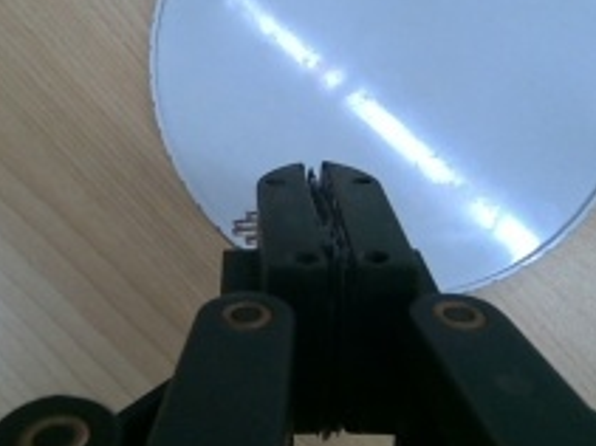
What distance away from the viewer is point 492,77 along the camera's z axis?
213 mm

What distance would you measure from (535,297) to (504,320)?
16.4cm

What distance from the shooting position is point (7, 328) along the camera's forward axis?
8.97 inches

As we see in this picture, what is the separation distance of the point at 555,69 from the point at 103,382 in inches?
7.72

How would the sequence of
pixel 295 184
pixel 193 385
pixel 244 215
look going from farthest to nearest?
pixel 244 215 > pixel 295 184 > pixel 193 385

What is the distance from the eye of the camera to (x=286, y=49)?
21.3cm

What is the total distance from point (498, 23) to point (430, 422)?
0.177 meters

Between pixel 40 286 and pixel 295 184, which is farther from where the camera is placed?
pixel 40 286

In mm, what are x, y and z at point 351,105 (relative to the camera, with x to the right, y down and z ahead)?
(18, -41, 213)

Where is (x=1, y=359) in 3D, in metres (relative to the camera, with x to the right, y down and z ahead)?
(-0.112, 0.052, 0.228)

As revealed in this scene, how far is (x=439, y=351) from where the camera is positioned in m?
0.067

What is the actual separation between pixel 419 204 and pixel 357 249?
13.2cm

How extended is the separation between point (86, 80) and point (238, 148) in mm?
67

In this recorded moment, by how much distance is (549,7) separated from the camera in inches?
8.35

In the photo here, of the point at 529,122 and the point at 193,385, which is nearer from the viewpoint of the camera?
the point at 193,385

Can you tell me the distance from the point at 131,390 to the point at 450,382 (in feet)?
0.616

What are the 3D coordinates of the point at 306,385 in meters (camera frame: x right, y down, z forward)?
(0.001, 0.022, 0.085)

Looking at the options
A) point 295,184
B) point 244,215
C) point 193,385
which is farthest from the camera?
point 244,215

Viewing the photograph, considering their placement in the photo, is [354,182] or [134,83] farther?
[134,83]

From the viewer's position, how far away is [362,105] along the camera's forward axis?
0.213m

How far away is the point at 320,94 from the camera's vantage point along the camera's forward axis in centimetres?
21.3

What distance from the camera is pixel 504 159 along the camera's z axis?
0.698ft

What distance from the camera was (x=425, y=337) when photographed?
70 millimetres
